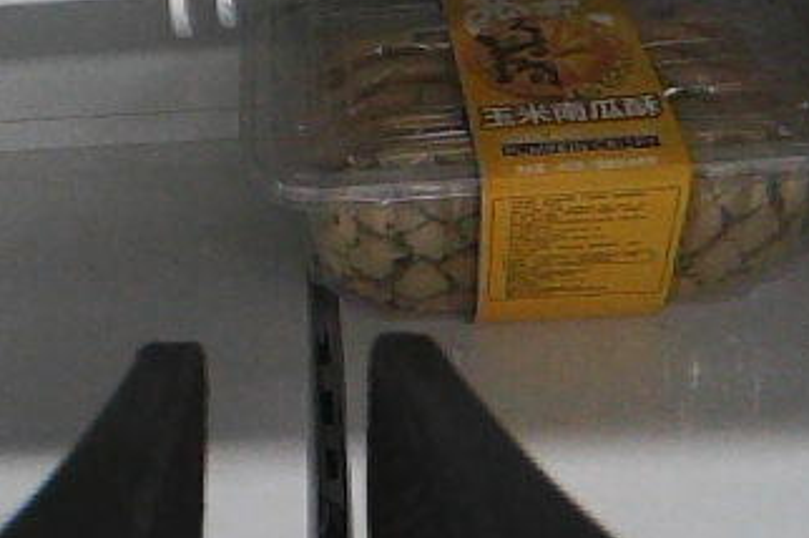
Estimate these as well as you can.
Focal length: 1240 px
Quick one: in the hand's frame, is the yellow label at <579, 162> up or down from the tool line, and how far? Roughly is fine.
100 millimeters down

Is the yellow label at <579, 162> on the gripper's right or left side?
Right

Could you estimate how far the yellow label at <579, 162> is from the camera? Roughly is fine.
About 435 millimeters

